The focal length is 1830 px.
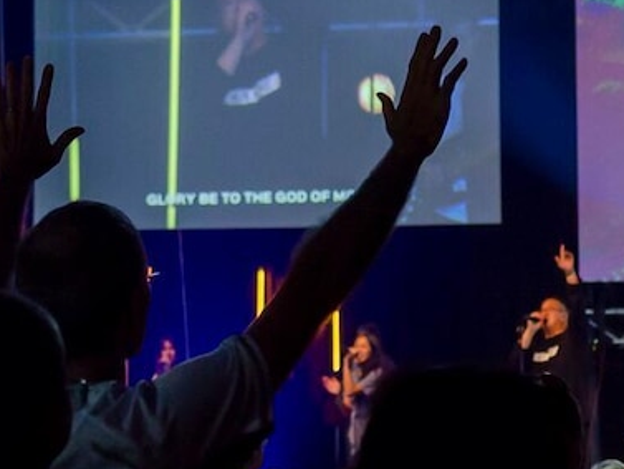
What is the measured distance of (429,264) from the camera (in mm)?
11728

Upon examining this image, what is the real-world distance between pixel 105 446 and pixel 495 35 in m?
9.55

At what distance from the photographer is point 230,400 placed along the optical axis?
1740 mm

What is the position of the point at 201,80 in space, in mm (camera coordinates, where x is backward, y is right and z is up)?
(-11514, -697, 969)

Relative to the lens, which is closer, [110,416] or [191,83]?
[110,416]

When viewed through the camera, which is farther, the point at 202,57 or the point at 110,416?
the point at 202,57

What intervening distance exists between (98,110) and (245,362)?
33.3 ft

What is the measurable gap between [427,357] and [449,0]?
7.32 ft

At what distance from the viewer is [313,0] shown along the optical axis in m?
11.4

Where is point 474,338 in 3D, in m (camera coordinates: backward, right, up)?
(-11.58, 1.01, -0.65)

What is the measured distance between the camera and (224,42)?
1148cm

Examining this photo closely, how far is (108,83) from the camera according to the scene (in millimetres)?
11725

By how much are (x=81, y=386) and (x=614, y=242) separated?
927cm

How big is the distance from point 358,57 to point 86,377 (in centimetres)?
959

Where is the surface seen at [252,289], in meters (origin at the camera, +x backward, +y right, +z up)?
(-12.19, -0.40, -0.36)

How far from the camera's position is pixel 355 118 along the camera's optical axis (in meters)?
11.2

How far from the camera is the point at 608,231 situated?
10.9 metres

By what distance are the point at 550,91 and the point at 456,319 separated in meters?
1.53

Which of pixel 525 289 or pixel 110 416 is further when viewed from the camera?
pixel 525 289

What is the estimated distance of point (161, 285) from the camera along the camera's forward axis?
1239 centimetres

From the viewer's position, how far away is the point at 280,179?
1132cm
